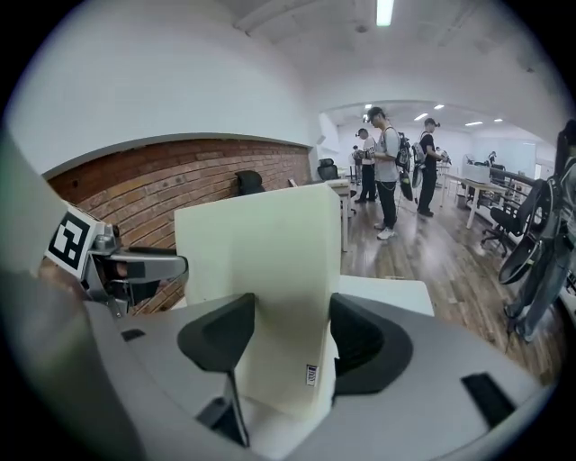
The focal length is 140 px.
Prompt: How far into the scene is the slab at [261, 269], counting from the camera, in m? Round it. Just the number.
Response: 0.09

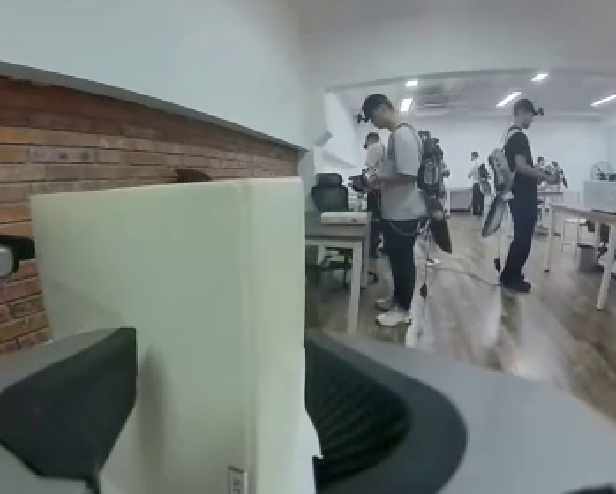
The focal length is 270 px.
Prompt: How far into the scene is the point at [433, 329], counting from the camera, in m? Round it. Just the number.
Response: 2.07

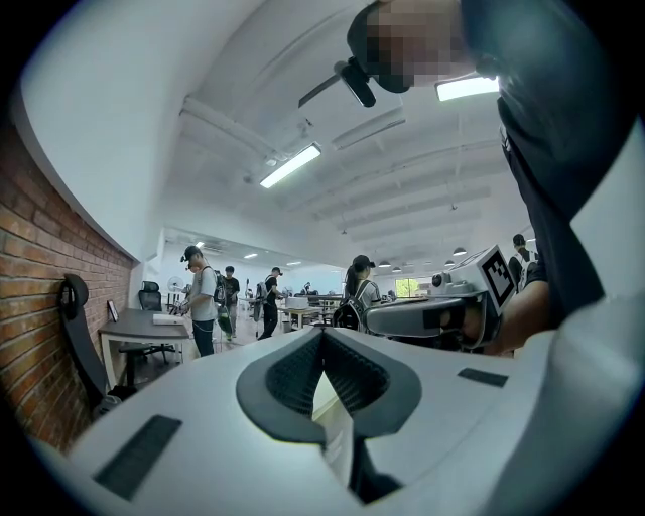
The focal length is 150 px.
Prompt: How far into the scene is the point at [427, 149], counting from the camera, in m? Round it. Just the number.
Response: 2.04

